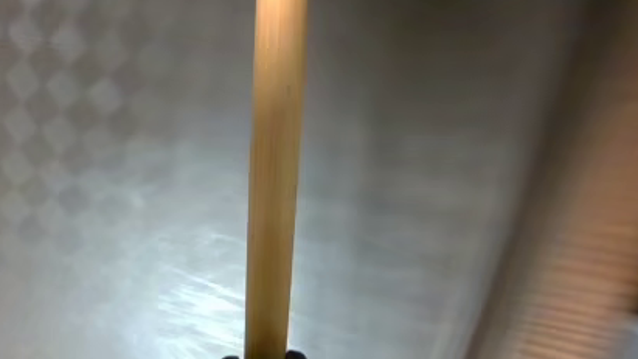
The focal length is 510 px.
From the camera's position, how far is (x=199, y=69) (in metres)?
0.189

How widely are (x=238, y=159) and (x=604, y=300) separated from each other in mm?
148

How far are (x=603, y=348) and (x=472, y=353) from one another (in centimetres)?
4.8

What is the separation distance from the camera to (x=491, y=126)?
190mm

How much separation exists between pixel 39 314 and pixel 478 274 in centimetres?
18.7

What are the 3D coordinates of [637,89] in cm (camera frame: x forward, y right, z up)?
(18.6, 10.6, 3.0)

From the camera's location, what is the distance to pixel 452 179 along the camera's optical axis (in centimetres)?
19.3

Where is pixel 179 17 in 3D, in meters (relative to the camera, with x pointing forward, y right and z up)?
(0.186, -0.052, 0.060)

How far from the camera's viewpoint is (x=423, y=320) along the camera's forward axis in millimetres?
203

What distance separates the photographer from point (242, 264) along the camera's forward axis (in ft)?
0.662

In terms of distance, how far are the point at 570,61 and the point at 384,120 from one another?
0.064m

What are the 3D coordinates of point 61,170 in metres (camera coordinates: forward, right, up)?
(0.197, -0.106, 0.004)

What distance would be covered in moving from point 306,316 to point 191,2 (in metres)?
0.129

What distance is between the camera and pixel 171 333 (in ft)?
0.681

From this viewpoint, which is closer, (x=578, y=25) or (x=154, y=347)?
(x=578, y=25)

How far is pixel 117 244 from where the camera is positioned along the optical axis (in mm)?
201

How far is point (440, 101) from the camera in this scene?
7.43 inches

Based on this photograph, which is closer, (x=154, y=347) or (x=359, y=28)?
(x=359, y=28)

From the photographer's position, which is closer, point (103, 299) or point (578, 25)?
point (578, 25)

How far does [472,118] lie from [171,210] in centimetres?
11.9

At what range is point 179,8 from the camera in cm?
18.5
